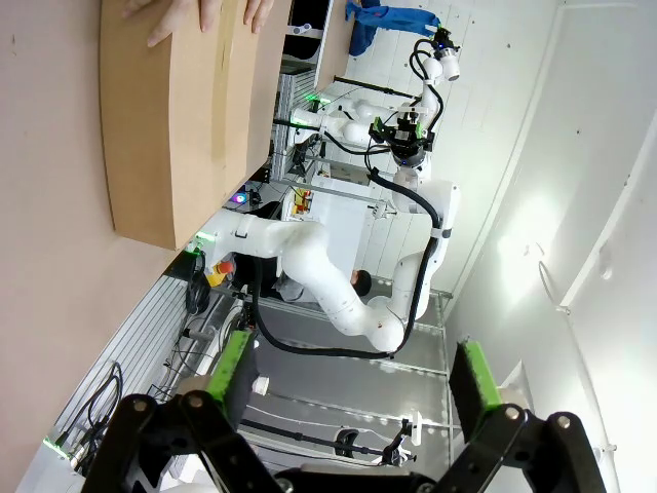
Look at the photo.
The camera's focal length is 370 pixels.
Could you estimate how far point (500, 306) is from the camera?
Approximately 3.138 m.
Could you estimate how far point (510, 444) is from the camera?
Approximately 0.077 m.
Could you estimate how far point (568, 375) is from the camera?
Approximately 1.945 m.
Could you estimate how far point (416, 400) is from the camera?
Approximately 3.197 m.
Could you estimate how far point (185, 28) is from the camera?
Approximately 0.314 m.
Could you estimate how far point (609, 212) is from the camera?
Approximately 1.872 m.
